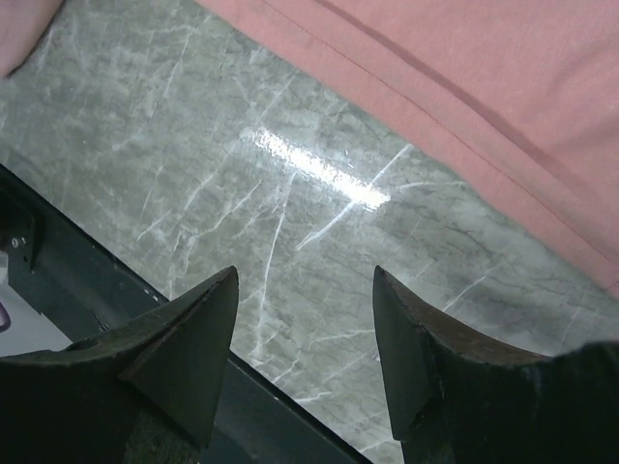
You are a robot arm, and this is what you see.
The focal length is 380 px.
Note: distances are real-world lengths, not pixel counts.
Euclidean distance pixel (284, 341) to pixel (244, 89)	6.6 inches
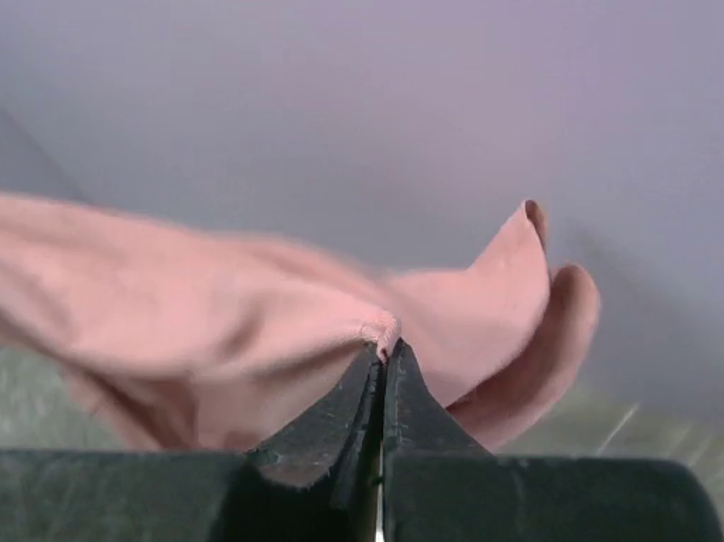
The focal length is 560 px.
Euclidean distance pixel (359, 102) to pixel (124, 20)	7.9 inches
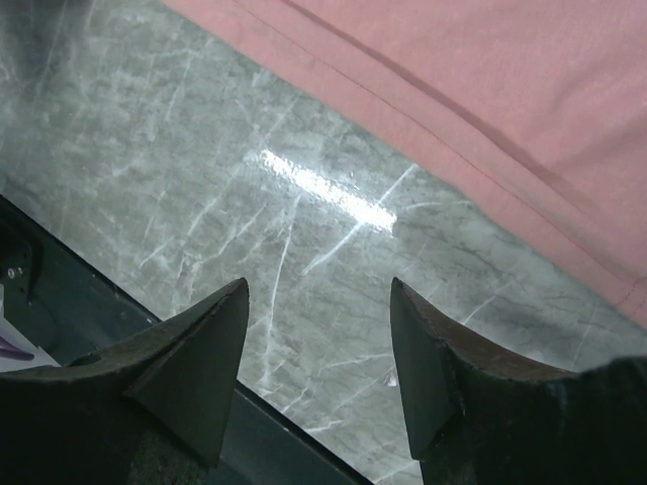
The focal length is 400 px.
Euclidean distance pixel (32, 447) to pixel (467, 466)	2.6 inches
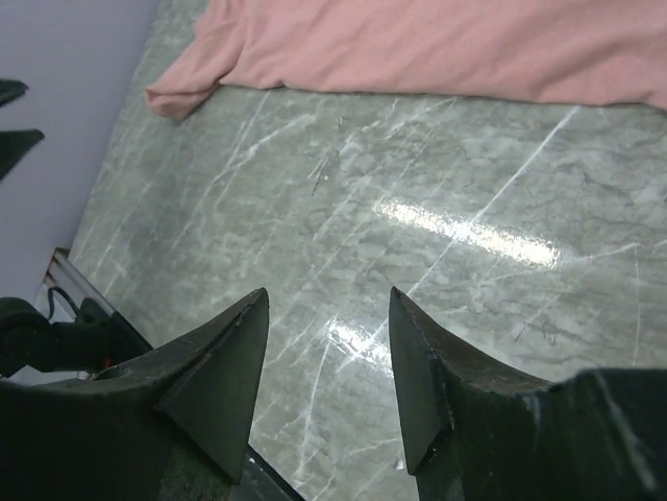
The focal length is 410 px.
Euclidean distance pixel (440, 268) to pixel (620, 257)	4.3 inches
